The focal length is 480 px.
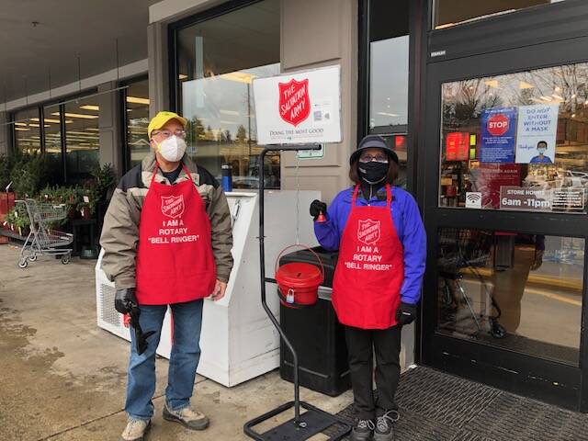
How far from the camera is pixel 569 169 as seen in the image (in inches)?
119

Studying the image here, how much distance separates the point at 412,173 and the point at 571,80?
1.17 metres

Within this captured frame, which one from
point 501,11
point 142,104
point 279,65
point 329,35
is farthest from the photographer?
point 142,104

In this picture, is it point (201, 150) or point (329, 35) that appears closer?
point (329, 35)

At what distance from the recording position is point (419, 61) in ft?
11.8

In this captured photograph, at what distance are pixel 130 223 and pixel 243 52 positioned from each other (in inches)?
137

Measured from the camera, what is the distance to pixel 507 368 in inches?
127

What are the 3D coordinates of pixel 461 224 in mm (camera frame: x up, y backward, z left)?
(-29, -3451, -1196)

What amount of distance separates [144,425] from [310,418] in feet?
3.08

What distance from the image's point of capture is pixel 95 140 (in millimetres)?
10539

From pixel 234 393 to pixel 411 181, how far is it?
1992 mm

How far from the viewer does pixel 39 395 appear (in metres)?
3.20

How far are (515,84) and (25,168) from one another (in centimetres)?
1042

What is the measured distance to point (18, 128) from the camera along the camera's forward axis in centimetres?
1387

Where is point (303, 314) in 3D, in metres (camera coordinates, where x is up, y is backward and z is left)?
(-0.63, -3.25, -0.06)

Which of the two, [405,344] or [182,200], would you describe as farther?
[405,344]

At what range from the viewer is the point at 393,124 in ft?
12.8

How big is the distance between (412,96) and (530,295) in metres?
1.66

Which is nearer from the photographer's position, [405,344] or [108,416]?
[108,416]

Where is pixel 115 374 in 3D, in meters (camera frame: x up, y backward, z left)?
(-1.13, -3.54, 1.31)

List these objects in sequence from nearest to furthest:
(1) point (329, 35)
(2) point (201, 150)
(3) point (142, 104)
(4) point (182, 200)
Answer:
(4) point (182, 200) → (1) point (329, 35) → (2) point (201, 150) → (3) point (142, 104)

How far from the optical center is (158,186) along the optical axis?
98.0 inches

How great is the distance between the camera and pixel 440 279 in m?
3.63
